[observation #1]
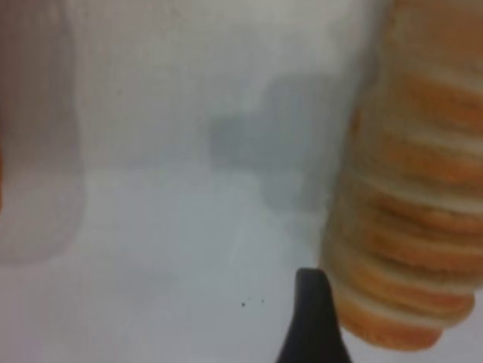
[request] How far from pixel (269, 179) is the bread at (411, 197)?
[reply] My estimate is 6.1cm.
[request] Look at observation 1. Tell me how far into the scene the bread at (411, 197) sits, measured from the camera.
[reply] I'd say 15.1cm.
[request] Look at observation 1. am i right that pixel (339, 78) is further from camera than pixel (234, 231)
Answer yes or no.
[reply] No.
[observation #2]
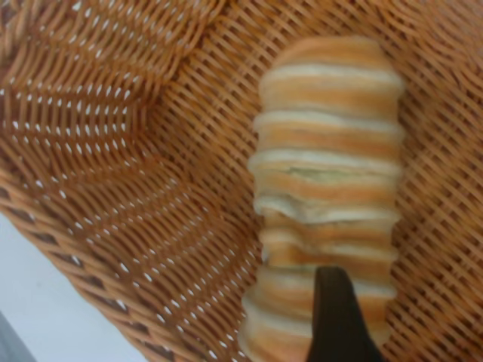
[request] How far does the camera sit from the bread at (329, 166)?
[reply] The depth is 18.0cm.
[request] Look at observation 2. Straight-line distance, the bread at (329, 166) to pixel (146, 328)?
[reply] It's about 9.3cm.
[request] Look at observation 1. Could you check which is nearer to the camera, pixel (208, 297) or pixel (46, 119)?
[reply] Pixel (46, 119) is nearer the lens.
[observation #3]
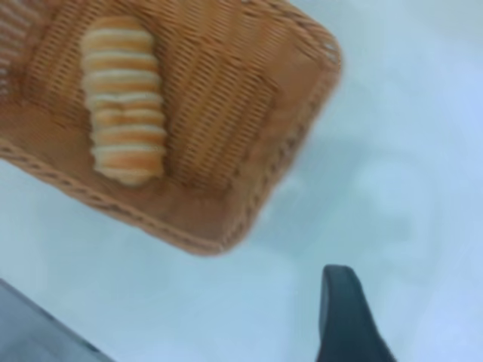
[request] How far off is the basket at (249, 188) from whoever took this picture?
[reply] 37.1cm.
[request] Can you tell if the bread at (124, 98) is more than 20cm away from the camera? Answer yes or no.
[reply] Yes.
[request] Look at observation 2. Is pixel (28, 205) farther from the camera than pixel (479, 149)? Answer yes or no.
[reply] No.
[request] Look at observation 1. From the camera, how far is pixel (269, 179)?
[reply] Maybe 19.5cm.
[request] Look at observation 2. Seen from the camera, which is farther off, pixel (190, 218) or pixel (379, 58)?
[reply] Pixel (190, 218), it's more distant.
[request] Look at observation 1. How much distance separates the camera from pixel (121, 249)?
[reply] Close to 21.1cm.
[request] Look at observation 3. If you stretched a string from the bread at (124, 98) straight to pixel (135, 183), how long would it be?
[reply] Roughly 7.1cm.
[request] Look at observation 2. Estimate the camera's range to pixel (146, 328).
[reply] Looks like 17.4cm.
